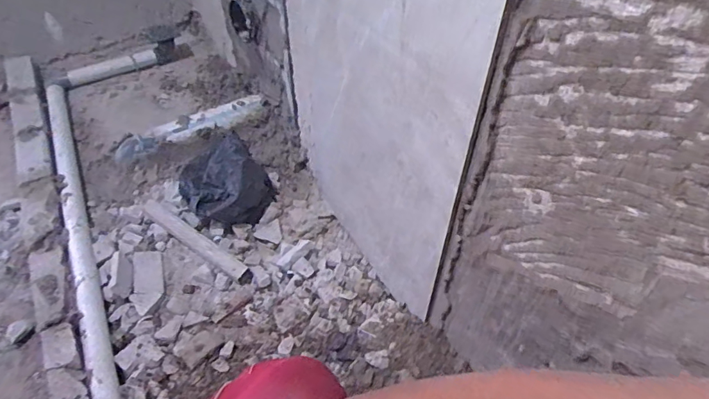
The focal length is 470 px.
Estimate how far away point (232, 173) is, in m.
1.15
